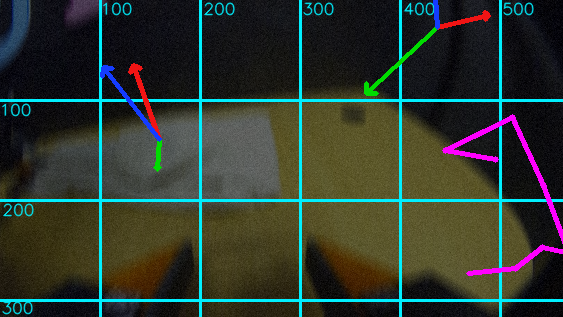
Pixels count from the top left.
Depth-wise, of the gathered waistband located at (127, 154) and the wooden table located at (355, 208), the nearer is the wooden table.
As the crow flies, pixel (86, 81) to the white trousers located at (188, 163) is 398 millimeters.
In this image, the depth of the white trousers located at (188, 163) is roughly 294 millimeters.
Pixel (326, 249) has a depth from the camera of 134 millimeters.
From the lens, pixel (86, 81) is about 344 millimeters away.
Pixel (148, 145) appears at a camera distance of 316 millimeters.
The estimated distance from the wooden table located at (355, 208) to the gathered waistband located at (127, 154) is 351 millimeters.
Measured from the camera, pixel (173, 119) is 355 millimeters away.
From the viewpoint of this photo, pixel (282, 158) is 344 millimeters away.
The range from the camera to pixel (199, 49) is 381 millimeters.
